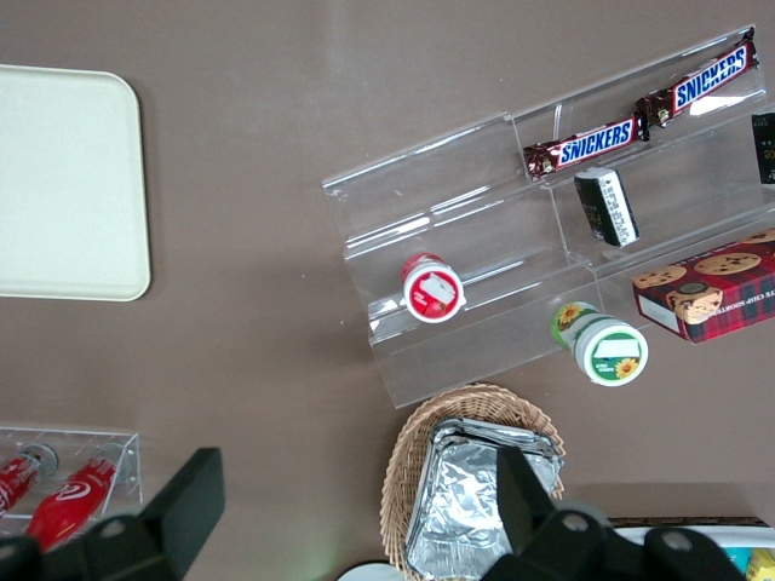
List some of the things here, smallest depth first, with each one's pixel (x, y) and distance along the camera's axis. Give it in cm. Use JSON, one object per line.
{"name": "white tub with green label", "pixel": [609, 350], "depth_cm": 37.0}
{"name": "white tub with red label", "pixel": [432, 291], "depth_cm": 40.8}
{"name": "small black box", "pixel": [604, 201], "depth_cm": 44.3}
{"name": "chocolate bar", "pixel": [543, 159], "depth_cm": 49.4}
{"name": "silver foil package", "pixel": [455, 527], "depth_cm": 56.2}
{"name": "clear plastic tray", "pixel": [521, 247], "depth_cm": 57.6}
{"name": "wicker basket", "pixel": [481, 401], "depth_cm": 60.9}

